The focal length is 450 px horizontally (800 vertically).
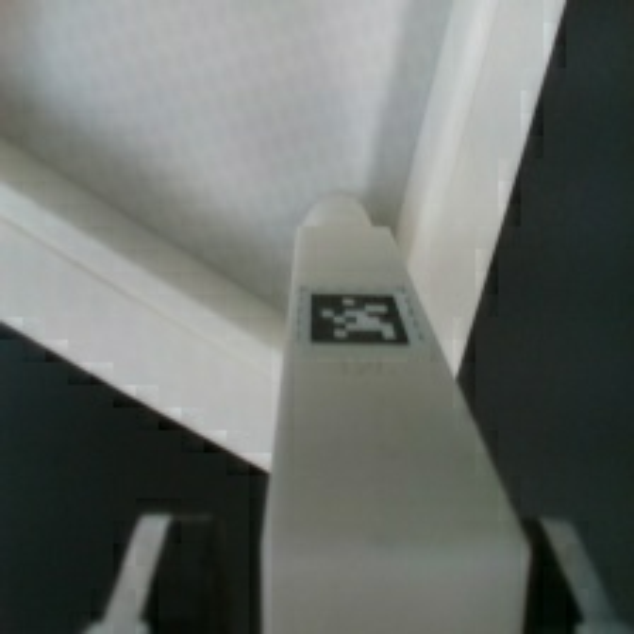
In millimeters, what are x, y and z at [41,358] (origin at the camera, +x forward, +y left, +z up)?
(185, 115, -11)

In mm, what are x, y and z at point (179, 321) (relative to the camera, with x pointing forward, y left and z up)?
(156, 49, -2)

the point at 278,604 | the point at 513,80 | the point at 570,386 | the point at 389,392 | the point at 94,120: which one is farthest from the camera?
the point at 570,386

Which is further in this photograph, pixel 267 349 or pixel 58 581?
pixel 58 581

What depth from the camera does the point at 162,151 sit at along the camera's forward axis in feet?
0.564

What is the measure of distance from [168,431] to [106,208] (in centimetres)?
5.8

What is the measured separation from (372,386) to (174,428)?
0.137 meters

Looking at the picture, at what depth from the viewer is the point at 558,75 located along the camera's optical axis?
17.3 cm

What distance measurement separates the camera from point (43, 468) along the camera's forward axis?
7.64 inches

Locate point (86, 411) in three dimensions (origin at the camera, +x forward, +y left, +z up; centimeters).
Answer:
(19.0, 10.0, -2.4)

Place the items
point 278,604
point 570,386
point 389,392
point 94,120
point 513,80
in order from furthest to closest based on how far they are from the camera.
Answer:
point 570,386 → point 94,120 → point 513,80 → point 389,392 → point 278,604

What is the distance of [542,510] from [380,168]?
0.389ft

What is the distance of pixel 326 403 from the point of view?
0.072 m

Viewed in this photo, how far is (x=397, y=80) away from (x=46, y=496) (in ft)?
0.588

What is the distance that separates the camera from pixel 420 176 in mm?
162

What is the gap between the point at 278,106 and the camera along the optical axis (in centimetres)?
17.1

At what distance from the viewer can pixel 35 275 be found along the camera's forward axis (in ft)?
0.496

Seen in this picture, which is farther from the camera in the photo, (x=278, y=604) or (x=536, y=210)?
(x=536, y=210)

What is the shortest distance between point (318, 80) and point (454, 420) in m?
0.117

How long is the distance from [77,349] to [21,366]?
50mm

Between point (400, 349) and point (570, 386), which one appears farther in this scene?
point (570, 386)

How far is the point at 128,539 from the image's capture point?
20.2cm

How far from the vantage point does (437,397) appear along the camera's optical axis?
7.6 centimetres
